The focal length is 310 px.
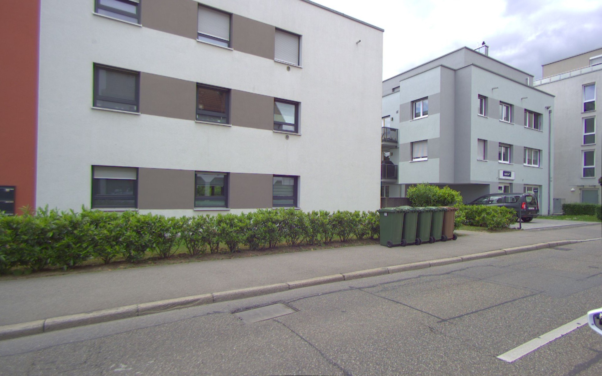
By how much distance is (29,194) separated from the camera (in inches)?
344

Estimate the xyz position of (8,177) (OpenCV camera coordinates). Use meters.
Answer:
(-8.11, -0.34, 8.49)

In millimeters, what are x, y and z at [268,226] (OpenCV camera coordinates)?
(-865, 861, 7635)

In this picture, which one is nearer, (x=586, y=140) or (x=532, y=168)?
(x=532, y=168)

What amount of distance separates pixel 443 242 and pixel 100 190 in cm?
1070

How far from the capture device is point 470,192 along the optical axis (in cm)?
2161

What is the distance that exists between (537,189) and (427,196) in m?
15.0

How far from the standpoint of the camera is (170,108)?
34.7 ft

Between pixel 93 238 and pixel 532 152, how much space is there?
2959cm

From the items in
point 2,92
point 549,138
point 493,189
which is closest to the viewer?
point 2,92

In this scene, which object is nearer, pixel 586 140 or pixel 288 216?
pixel 288 216

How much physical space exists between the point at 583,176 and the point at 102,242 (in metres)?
35.2

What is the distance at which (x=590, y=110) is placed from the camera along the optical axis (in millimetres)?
26430

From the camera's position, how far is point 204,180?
11.5 meters

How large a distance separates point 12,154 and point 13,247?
493 cm

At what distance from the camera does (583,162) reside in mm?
26934

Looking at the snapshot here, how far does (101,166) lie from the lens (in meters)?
9.75

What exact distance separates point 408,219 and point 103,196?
9497mm

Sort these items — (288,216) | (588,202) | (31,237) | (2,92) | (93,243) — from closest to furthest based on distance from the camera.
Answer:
(31,237) → (93,243) → (288,216) → (2,92) → (588,202)

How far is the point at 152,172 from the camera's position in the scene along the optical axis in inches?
405

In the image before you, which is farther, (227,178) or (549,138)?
(549,138)

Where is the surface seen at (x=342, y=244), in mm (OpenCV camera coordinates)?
(1060, 1410, 8303)

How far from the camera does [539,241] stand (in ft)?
32.2
